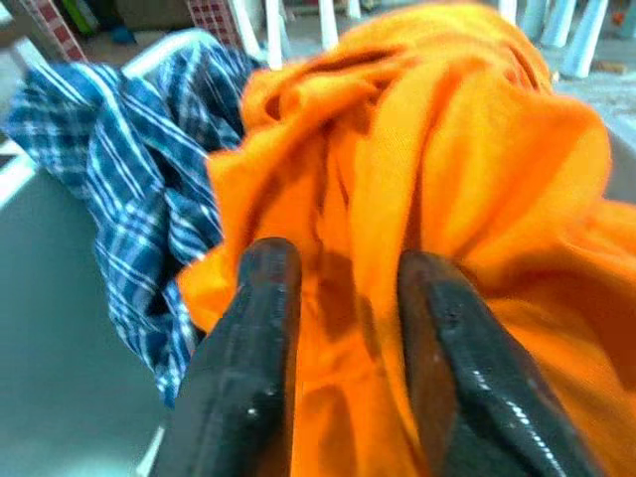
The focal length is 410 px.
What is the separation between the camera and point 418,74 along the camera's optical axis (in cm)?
11.1

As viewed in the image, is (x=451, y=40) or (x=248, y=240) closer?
(x=248, y=240)

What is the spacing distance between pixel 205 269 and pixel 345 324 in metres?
0.053

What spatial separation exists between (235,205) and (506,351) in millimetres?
81

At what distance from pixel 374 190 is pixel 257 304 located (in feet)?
0.144

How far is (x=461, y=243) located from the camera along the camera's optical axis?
9.7 cm

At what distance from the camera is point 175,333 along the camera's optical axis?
6.88 inches

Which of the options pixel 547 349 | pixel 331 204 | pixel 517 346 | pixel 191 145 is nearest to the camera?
pixel 517 346

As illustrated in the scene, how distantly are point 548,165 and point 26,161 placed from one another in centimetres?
26.8

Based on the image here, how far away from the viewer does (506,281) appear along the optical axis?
3.67 inches

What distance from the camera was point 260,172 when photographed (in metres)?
0.115

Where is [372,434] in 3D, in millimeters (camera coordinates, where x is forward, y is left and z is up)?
(99, -13, -48)

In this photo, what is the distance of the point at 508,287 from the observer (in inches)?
3.69

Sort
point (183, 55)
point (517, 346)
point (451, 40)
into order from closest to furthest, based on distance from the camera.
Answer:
1. point (517, 346)
2. point (451, 40)
3. point (183, 55)

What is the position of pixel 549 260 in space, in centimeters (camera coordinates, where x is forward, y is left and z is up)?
(8.8, -5.0, -0.5)

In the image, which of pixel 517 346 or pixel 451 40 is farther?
pixel 451 40

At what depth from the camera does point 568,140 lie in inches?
3.81

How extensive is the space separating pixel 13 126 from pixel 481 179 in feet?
0.816

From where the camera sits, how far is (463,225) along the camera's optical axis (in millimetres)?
97

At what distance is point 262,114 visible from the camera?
15.0 cm

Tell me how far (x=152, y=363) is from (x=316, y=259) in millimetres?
123

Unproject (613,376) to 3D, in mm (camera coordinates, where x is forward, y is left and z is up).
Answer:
(85, -62, -29)

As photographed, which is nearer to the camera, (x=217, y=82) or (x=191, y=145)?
(x=191, y=145)
